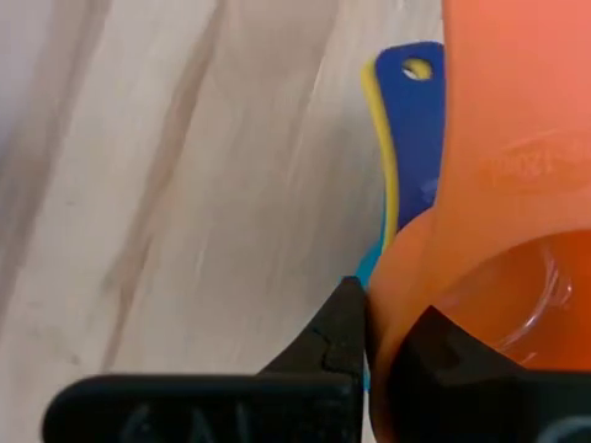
The distance from the camera to the surface at x=41, y=350 comes out to 0.174 metres.
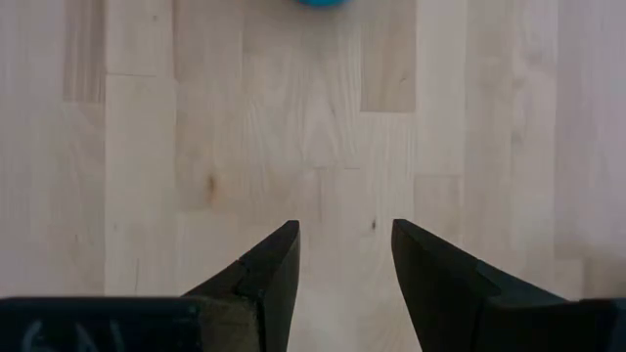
The distance from the camera to the surface at x=67, y=108 comes out to 0.215 metres.
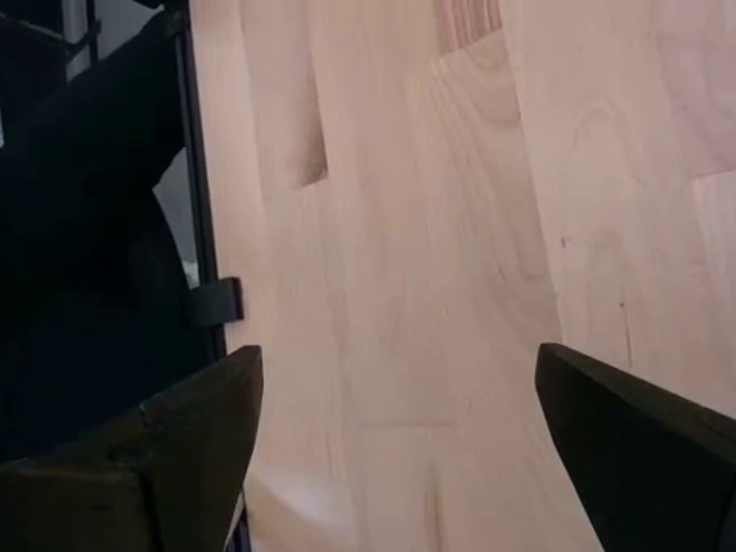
The distance from the camera to the surface at x=443, y=285 comes out to 0.207 metres.
